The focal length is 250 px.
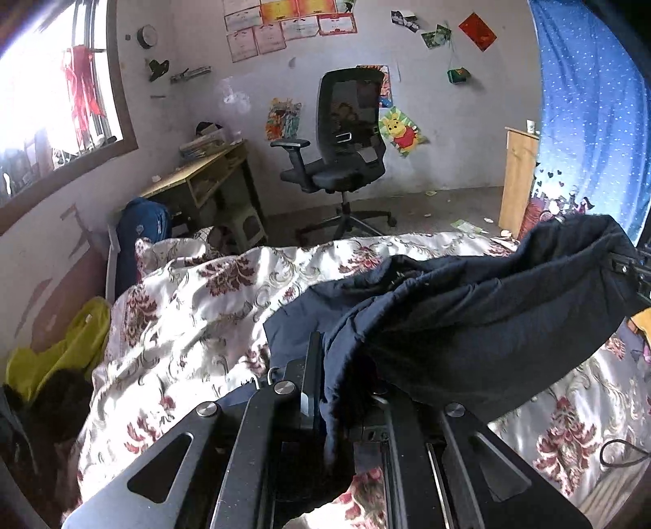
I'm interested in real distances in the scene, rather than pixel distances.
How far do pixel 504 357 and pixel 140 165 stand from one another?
1.49 meters

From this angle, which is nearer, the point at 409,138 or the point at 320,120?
the point at 320,120

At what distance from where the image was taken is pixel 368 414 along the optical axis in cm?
7.4

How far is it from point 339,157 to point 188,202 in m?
0.68

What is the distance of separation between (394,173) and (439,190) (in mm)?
486

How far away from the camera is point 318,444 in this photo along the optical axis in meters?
0.07

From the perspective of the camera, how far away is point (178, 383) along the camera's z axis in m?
0.36

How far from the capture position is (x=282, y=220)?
6.617ft

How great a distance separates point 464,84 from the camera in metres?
1.42

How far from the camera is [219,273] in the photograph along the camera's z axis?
559 millimetres

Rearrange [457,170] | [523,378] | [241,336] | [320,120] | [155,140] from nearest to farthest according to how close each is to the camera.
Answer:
1. [523,378]
2. [241,336]
3. [320,120]
4. [155,140]
5. [457,170]

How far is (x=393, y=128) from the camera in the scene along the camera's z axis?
171.4cm

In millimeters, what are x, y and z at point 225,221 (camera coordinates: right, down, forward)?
(-672, -351, 1550)

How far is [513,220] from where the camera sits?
128.3cm

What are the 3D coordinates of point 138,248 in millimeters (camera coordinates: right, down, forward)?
(-585, -78, 617)

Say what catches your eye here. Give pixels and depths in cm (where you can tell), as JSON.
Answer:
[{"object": "floral bedspread", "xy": [196, 309], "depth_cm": 47.6}, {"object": "dark navy padded jacket", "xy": [481, 317], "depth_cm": 14.0}, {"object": "wooden desk", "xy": [196, 178]}, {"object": "black office chair", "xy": [346, 149], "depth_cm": 104.6}]

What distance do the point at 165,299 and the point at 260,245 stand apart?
1222 millimetres

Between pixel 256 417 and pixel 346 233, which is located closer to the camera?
pixel 256 417
